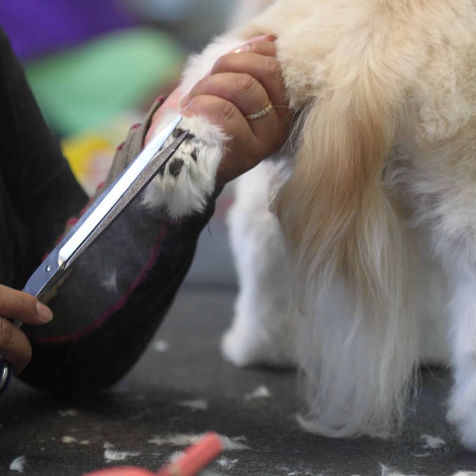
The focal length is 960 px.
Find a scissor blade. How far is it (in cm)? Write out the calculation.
Location: (58, 263)
Endpoints: (28, 292), (187, 131)
Size in pixels = √((187 - 28)² + (292 - 131)²) = 226 px
Actual size ≈ 13.0 cm
Distance = focal length · actual size / size in pixels = 960 · 13.0 / 226 = 55.2 cm
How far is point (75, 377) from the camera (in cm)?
67.1
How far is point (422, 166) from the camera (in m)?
0.563
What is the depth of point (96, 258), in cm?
63.9
